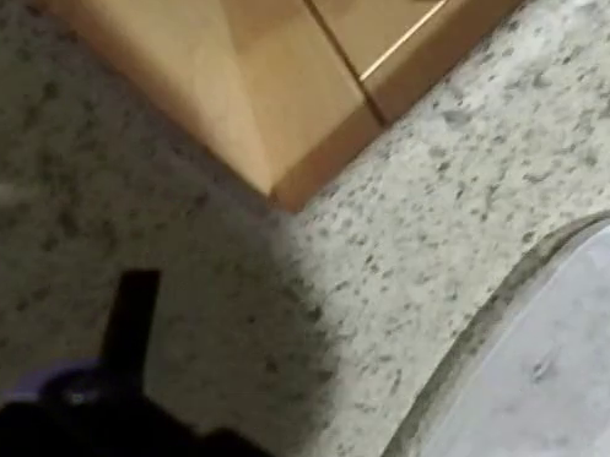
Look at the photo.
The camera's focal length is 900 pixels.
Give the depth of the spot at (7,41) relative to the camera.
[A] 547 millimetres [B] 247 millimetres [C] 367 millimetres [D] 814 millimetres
C
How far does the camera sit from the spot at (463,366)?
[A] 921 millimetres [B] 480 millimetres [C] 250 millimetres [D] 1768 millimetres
B
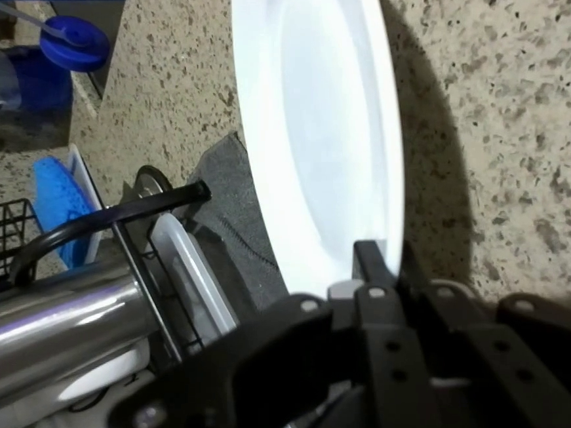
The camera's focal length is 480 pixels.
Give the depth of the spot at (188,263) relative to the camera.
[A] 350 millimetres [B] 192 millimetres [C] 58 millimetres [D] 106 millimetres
A
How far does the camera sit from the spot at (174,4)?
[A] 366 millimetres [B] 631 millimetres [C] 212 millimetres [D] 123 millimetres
A
